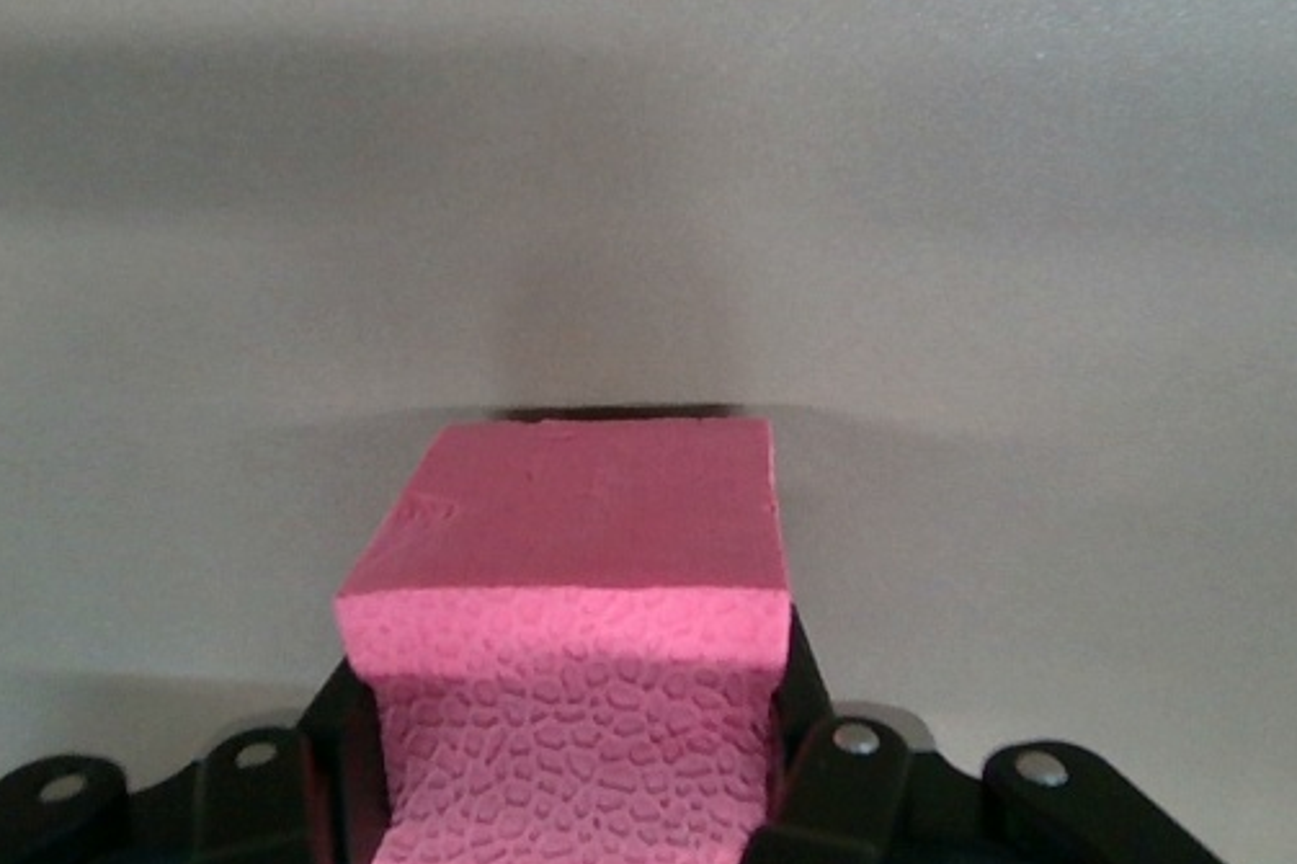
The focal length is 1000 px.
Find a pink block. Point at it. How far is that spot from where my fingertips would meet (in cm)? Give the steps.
Where the fingertips would meet: pixel (585, 648), depth: about 16.4 cm
Pink block: pixel (560, 615), depth: about 12.5 cm
Forward = object depth - fingertip depth = 12.5 - 16.4 = -3.9 cm
Right of the fingertips: about -0.1 cm
Down from the fingertips: about -1.8 cm
Straight-line distance = sqrt(forward^2 + right^2 + down^2) = sqrt((-3.9)^2 + (-0.1)^2 + (-1.8)^2) = 4.3 cm
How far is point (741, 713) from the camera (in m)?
0.127
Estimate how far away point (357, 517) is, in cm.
19.5
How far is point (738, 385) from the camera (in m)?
0.185
